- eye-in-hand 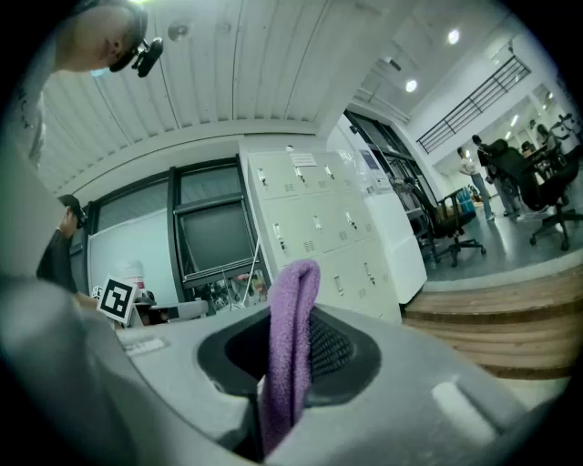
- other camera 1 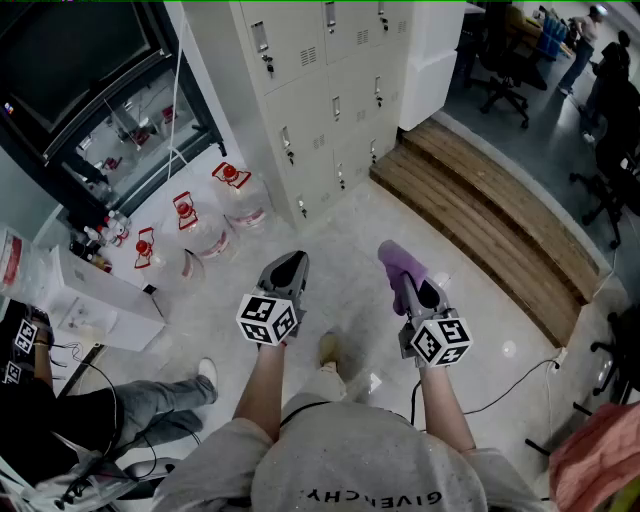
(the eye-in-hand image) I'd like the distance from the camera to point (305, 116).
1.82 meters
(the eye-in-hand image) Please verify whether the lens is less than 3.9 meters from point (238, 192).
yes
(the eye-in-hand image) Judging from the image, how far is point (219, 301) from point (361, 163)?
2.26 meters
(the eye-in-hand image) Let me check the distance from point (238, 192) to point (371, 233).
1.58 meters
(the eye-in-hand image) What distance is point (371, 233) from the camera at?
1.11 meters
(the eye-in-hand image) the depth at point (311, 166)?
1.14 meters
